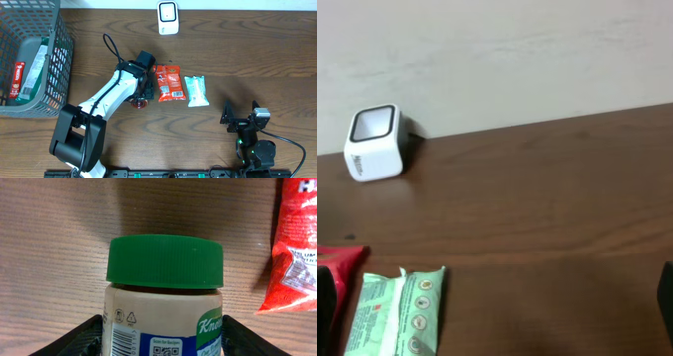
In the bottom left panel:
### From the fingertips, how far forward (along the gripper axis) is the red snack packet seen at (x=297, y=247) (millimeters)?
approximately 26 mm

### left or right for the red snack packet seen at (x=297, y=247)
right

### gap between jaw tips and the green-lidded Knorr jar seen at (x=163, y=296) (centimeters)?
approximately 4 cm

